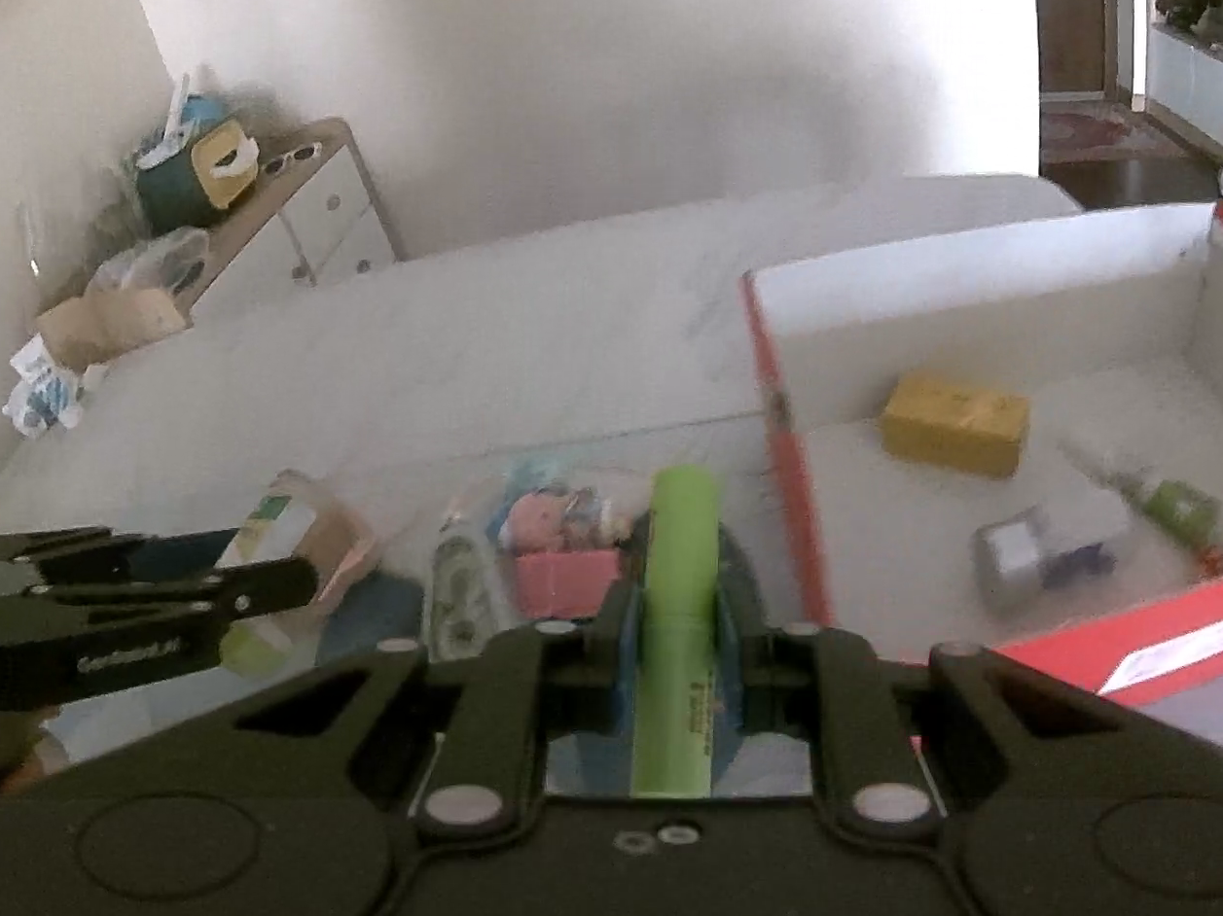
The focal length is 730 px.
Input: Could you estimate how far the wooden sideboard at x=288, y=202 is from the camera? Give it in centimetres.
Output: That's 97.0 centimetres.
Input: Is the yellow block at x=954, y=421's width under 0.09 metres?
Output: yes
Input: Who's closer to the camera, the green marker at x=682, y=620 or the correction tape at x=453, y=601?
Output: The green marker is in front.
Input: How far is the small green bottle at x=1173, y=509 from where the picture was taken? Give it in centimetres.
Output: It's about 28.1 centimetres away.
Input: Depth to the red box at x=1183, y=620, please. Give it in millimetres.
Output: 177 millimetres, roughly.
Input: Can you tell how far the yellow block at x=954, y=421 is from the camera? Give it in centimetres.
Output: Roughly 33.4 centimetres.
